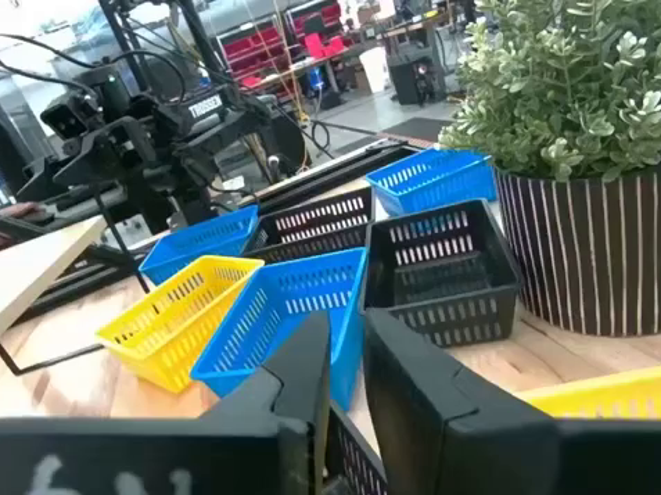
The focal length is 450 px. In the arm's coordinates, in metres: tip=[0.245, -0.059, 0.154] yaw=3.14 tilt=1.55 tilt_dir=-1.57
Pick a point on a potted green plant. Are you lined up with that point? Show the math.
Potted green plant: pixel (602, 111)
Going straight down, the gripper lands: below the picture
Gap right in the picture ≈ 0.151 m
Gap up in the picture ≈ 0.151 m
Picture right, in the arm's axes = (cos(yaw), sin(yaw)) = (cos(3.14), sin(3.14)) = (-1.000, 0.002)
Picture up, in the arm's axes = (-sin(yaw), cos(yaw)) = (-0.002, -1.000)
Move = gap right × picture right + gap up × picture up = 0.151 × (-1.000, 0.002) + 0.151 × (-0.002, -1.000) = (-0.151, -0.151) m
New position = tip + move = (0.245, -0.059) + (-0.151, -0.151) = (0.094, -0.210) m
Length of the move = √((-0.151)² + (-0.151)²) = 0.214 m
Lined up (within 0.02 m)? 0.214 ≥ 0.02, so no
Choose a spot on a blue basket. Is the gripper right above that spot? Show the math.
Blue basket: pixel (294, 289)
Going straight down, the gripper lands: below the picture
Gap right in the picture ≈ -0.070 m
Gap up in the picture ≈ 0.316 m
Picture right, in the arm's axes = (cos(yaw), sin(yaw)) = (cos(3.14), sin(3.14)) = (-1.000, 0.002)
Picture up, in the arm's axes = (-sin(yaw), cos(yaw)) = (-0.002, -1.000)
Move = gap right × picture right + gap up × picture up = -0.070 × (-1.000, 0.002) + 0.316 × (-0.002, -1.000) = (0.069, -0.316) m
New position = tip + move = (0.245, -0.059) + (0.069, -0.316) = (0.314, -0.375) m
Length of the move = √(0.069² + (-0.316)²) = 0.323 m
Lined up (within 0.02 m)? 0.323 ≥ 0.02, so no
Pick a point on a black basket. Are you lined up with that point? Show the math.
Black basket: pixel (442, 268)
Going straight down, the gripper lands: below the picture
Gap right in the picture ≈ 0.076 m
Gap up in the picture ≈ 0.301 m
Picture right, in the arm's axes = (cos(yaw), sin(yaw)) = (cos(3.14), sin(3.14)) = (-1.000, 0.002)
Picture up, in the arm's axes = (-sin(yaw), cos(yaw)) = (-0.002, -1.000)
Move = gap right × picture right + gap up × picture up = 0.076 × (-1.000, 0.002) + 0.301 × (-0.002, -1.000) = (-0.077, -0.301) m
New position = tip + move = (0.245, -0.059) + (-0.077, -0.301) = (0.168, -0.360) m
Length of the move = √((-0.077)² + (-0.301)²) = 0.311 m
Lined up (within 0.02 m)? 0.311 ≥ 0.02, so no
